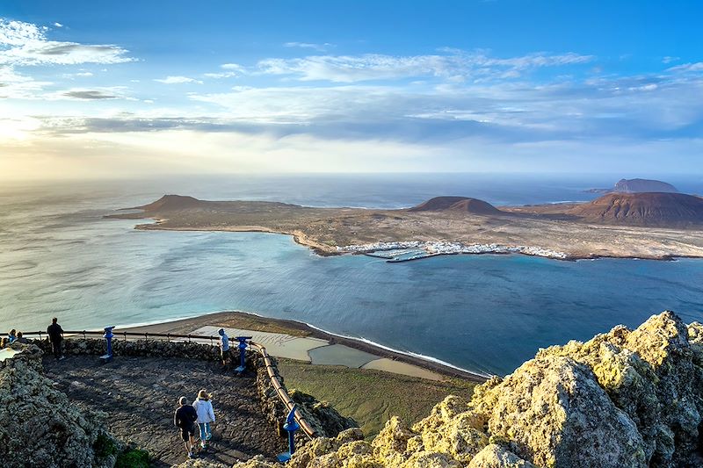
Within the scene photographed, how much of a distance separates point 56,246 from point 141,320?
37.6m

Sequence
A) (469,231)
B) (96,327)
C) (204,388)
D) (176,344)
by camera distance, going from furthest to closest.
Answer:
1. (469,231)
2. (96,327)
3. (176,344)
4. (204,388)

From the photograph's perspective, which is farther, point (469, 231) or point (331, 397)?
point (469, 231)

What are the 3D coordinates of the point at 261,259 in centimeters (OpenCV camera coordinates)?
(-1167, 330, 5312)

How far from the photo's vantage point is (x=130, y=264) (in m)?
49.2

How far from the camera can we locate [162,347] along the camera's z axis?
13.0 metres

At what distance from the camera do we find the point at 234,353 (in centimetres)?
1250

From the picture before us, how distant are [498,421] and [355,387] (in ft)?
58.8

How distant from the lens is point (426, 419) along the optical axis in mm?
6051

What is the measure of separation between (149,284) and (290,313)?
55.4 feet

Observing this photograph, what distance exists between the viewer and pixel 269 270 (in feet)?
156

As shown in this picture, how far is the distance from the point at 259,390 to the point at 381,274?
35.6m

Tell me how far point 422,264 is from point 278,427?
139ft

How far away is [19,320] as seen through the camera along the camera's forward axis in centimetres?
3116

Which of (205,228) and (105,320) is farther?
(205,228)

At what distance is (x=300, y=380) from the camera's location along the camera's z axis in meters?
22.3

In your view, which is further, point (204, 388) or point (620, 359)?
point (204, 388)

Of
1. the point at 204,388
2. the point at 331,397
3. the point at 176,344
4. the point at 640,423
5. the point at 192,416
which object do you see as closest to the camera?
the point at 640,423

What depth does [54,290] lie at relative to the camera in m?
38.7

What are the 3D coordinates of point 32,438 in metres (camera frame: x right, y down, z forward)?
(-4.55, 2.92, 5.86)

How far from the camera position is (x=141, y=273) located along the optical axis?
45469 millimetres

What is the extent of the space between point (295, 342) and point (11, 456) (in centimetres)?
2340

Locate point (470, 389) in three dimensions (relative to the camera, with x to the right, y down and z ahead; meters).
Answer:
(6.40, 8.35, 22.03)
